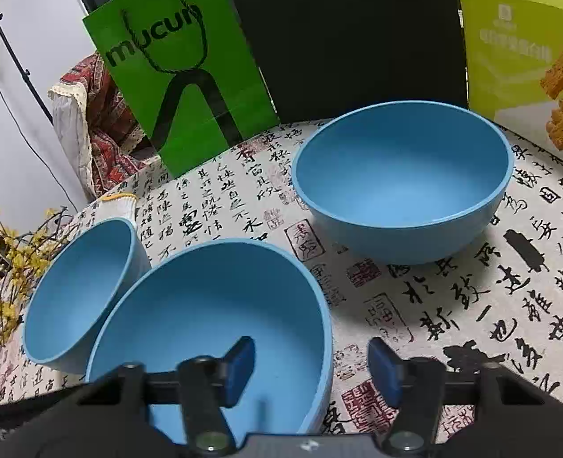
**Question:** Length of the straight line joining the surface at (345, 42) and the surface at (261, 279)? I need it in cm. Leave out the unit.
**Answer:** 29.9

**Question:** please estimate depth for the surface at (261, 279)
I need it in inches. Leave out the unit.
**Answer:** 7.6

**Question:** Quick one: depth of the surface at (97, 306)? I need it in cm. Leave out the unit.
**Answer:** 29.9

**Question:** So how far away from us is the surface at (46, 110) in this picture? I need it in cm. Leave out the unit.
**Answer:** 126.0

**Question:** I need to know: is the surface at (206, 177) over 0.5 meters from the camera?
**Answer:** no

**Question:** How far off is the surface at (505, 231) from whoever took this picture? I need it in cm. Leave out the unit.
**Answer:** 21.0

